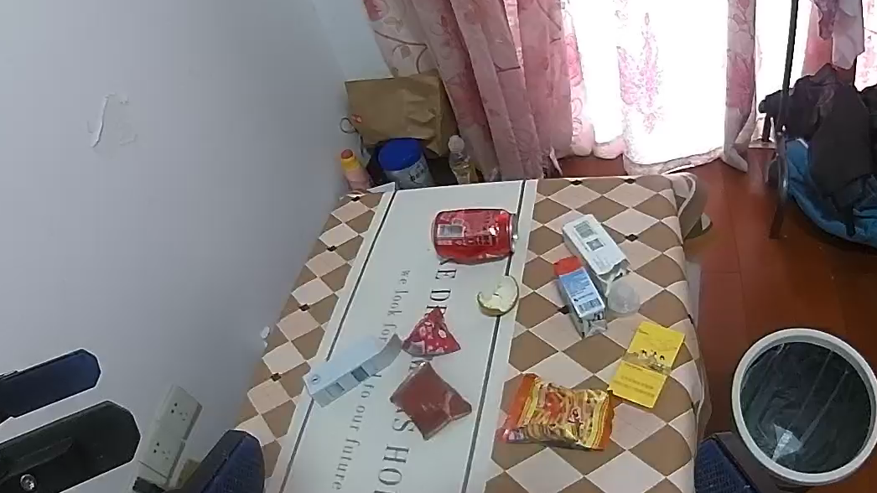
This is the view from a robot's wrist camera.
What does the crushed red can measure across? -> 74 mm.
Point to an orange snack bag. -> (556, 411)
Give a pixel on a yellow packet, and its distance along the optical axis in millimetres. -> (646, 365), 529 mm
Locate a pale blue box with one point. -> (349, 373)
